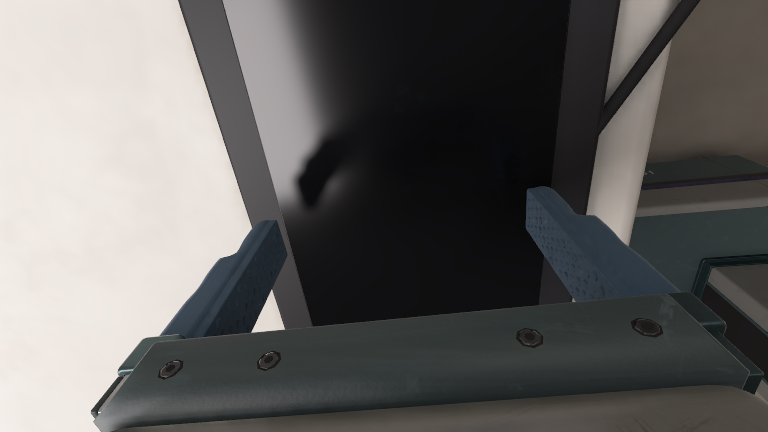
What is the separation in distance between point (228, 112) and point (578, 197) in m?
0.176

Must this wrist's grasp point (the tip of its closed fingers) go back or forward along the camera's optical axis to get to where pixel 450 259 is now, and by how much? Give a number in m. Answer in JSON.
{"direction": "forward", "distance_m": 0.037}

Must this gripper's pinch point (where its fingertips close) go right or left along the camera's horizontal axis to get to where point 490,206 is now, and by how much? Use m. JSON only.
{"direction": "right", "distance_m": 0.047}

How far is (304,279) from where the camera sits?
213 mm

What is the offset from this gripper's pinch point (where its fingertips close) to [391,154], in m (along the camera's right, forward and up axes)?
(-0.004, 0.010, 0.033)

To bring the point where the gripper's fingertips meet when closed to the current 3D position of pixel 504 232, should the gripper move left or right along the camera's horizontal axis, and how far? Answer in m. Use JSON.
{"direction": "right", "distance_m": 0.056}

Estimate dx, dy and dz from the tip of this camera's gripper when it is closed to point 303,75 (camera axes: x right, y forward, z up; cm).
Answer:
(-4.3, -0.4, 6.6)

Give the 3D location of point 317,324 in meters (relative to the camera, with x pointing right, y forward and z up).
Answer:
(-0.042, 0.229, -0.069)

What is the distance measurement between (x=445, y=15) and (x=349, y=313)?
0.168 m

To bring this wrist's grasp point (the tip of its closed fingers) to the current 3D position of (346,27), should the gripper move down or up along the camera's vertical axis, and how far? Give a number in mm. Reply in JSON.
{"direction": "up", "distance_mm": 82}

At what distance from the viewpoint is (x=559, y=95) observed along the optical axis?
157mm

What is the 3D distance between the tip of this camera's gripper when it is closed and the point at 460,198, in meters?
0.039

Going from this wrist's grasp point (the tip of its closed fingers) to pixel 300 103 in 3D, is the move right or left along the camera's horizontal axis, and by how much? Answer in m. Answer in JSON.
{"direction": "left", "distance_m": 0.046}

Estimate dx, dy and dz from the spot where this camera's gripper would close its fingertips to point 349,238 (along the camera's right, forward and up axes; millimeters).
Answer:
(-27, 34, -9)

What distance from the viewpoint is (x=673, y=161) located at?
2.894ft

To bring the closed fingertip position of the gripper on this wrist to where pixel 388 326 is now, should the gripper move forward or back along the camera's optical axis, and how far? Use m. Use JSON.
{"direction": "back", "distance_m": 0.089}

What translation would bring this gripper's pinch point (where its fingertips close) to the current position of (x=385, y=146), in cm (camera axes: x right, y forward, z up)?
(-0.7, 0.9, 3.7)

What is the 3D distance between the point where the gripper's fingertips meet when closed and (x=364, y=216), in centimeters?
3.3

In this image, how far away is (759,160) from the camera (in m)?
0.908
